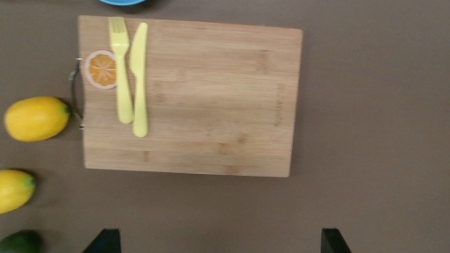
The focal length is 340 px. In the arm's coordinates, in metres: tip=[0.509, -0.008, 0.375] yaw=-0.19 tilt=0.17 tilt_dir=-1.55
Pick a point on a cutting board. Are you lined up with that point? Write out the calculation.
Cutting board: pixel (221, 82)
Where the gripper would land: (227, 88)
Error right in the image ~ -0.009 m
Error up in the image ~ 0.009 m
Image right, in the arm's axes = (cos(yaw), sin(yaw)) = (cos(-0.19), sin(-0.19)) = (0.982, -0.189)
Image up, in the arm's axes = (-sin(yaw), cos(yaw)) = (0.189, 0.982)
Move = error right * image right + error up * image up = -0.009 * (0.982, -0.189) + 0.009 * (0.189, 0.982) = (-0.007, 0.011) m
Goal = tip + move = (0.509, -0.008) + (-0.007, 0.011) = (0.502, 0.003) m
Distance to move = sqrt((-0.007)**2 + 0.011**2) = 0.013 m
Lined up (within 0.02 m)? 0.013 < 0.02, so yes
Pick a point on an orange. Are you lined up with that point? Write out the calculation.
Orange: pixel (101, 61)
Where the gripper would land: (227, 88)
Error right in the image ~ -0.184 m
Error up in the image ~ 0.045 m
Image right, in the arm's axes = (cos(yaw), sin(yaw)) = (cos(-0.19), sin(-0.19)) = (0.982, -0.189)
Image up, in the arm's axes = (-sin(yaw), cos(yaw)) = (0.189, 0.982)
Move = error right * image right + error up * image up = -0.184 * (0.982, -0.189) + 0.045 * (0.189, 0.982) = (-0.172, 0.079) m
Goal = tip + move = (0.509, -0.008) + (-0.172, 0.079) = (0.337, 0.071) m
Distance to move = sqrt((-0.172)**2 + 0.079**2) = 0.189 m
Lined up (within 0.02 m)? 0.189 >= 0.02, so no
